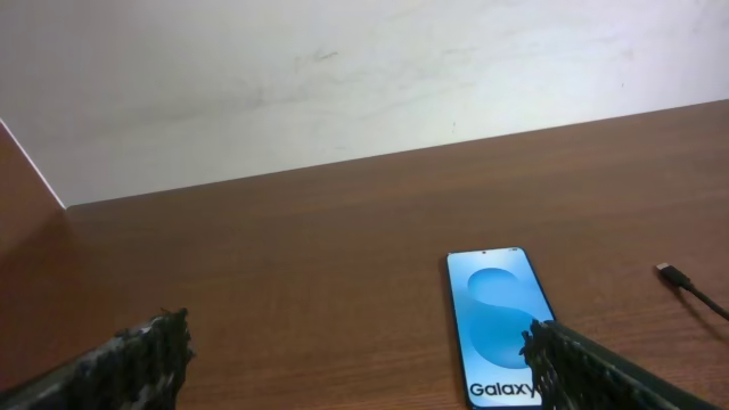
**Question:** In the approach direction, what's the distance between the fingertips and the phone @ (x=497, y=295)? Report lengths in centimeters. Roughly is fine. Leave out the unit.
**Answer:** 18

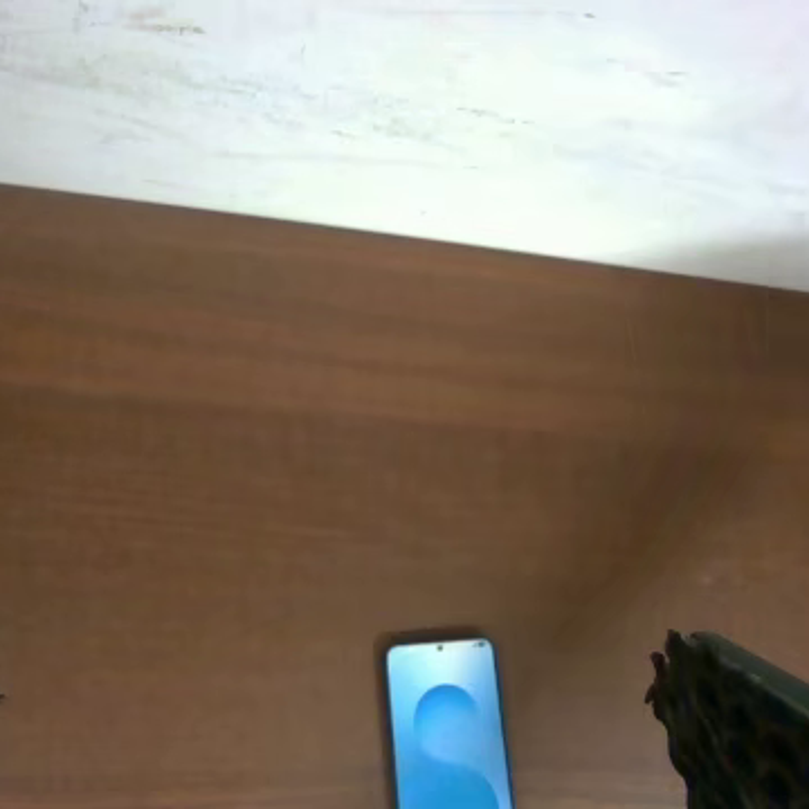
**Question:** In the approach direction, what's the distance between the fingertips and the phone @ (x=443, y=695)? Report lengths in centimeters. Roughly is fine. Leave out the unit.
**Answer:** 27

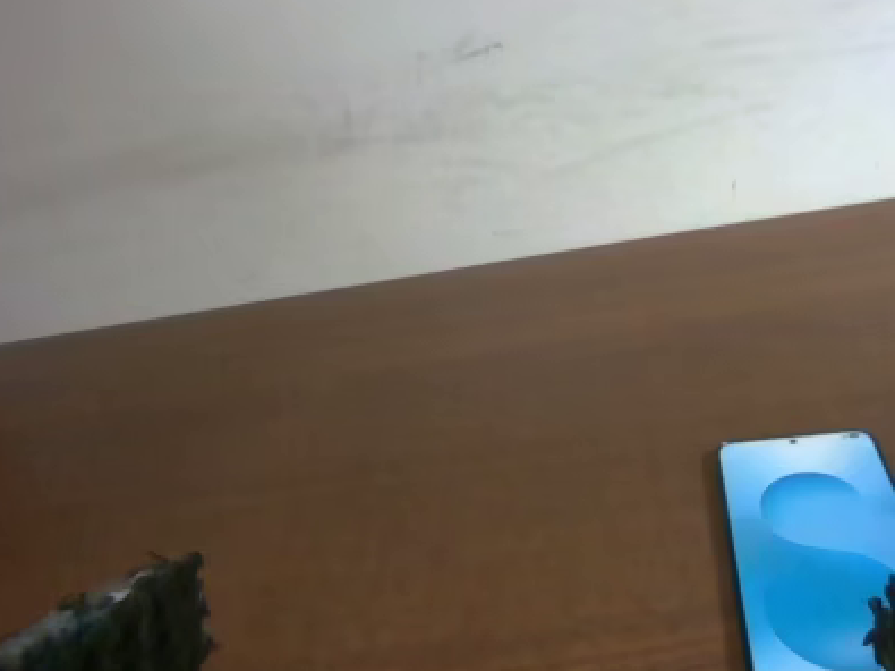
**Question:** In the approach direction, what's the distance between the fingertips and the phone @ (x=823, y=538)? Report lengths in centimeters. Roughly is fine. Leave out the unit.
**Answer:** 17

